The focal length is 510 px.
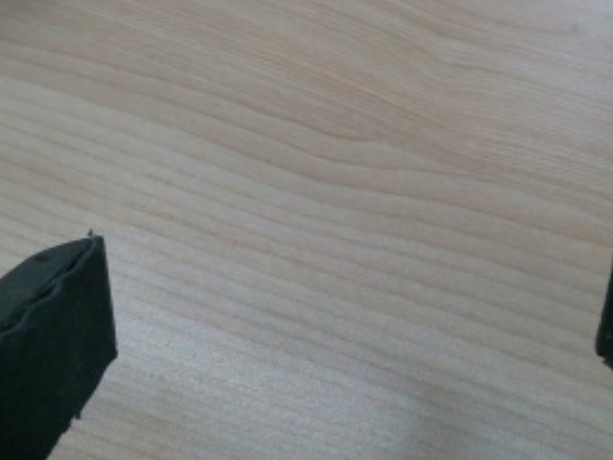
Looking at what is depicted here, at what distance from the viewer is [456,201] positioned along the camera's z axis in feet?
0.52

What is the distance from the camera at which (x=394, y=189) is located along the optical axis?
0.16m

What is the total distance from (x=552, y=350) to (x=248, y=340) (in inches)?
3.23

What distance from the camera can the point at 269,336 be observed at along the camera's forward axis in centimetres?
13.3

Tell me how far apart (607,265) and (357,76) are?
0.10 m

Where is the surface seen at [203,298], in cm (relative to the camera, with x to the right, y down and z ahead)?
(-2.7, 1.8, 13.6)

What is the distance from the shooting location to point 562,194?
0.17 metres

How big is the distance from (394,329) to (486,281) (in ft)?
0.10

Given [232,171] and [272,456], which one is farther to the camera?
[232,171]

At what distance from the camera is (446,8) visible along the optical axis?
20.6 centimetres

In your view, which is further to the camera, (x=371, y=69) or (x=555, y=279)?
(x=371, y=69)

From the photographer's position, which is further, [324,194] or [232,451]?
[324,194]

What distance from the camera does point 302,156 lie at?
0.531 ft

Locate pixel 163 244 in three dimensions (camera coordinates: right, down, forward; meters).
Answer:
(-0.040, 0.004, 0.143)

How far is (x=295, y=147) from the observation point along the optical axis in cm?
16.3

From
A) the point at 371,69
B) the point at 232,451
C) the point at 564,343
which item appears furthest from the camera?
the point at 371,69

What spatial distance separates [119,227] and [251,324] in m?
0.05

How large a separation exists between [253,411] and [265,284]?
1.30 inches

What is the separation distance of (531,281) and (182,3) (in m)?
0.16

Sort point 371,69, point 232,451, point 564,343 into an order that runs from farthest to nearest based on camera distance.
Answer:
1. point 371,69
2. point 564,343
3. point 232,451

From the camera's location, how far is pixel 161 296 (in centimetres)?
13.5

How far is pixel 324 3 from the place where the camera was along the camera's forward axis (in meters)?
0.20

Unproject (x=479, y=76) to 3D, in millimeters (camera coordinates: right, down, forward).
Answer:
(64, -57, 188)
